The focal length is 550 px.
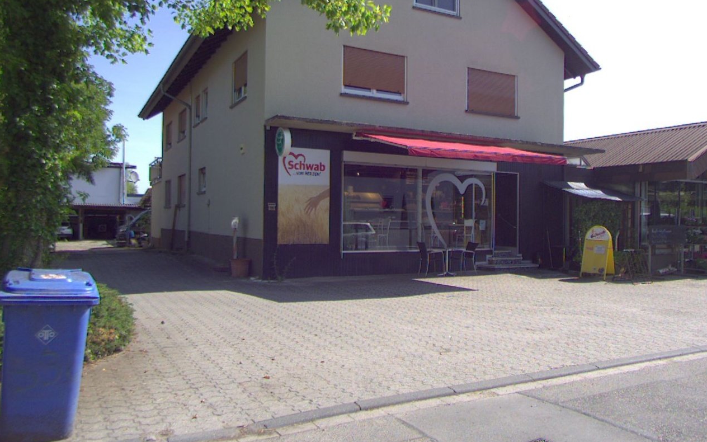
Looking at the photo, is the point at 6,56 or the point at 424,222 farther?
the point at 424,222

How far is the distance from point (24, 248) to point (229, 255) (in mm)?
7289

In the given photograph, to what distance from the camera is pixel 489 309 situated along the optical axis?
953 centimetres

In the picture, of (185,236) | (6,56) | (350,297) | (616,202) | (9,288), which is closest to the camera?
(9,288)

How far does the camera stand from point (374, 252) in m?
14.5

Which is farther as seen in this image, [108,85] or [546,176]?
[108,85]

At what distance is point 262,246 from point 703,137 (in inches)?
531

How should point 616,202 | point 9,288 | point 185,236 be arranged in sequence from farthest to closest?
1. point 185,236
2. point 616,202
3. point 9,288

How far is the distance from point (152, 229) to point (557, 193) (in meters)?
21.3

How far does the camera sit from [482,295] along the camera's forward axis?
36.1ft

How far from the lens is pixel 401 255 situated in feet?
48.8

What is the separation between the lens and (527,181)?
55.9 feet

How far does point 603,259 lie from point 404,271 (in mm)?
5350

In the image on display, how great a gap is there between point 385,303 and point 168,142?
60.2 feet

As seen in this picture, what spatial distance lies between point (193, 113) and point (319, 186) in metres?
9.10

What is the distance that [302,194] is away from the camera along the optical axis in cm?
1350

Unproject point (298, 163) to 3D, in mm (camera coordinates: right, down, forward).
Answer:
(-1324, -1365, 13462)

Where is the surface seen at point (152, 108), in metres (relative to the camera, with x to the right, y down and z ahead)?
(-9.51, -5.15, 26.17)

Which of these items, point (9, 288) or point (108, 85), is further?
point (108, 85)

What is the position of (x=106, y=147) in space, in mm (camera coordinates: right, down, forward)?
(-15300, -4367, 34284)

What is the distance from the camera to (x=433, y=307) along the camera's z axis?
957 cm

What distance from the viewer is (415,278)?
12939mm

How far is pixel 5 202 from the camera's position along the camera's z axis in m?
6.56
